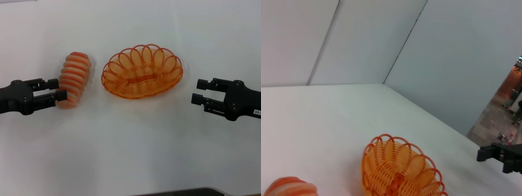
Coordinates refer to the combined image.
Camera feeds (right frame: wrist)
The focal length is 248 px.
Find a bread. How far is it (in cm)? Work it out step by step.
Location: (289, 187)
Opposite edges: (269, 186), (315, 186)
Apparent span = 315 - 269 = 46 px
True span ≈ 4.7 cm
Distance from the camera = focal length · true span / apparent span = 248 · 4.7 / 46 = 25.3 cm
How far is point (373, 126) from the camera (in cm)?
58.5
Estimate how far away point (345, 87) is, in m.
0.729
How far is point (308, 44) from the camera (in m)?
0.523
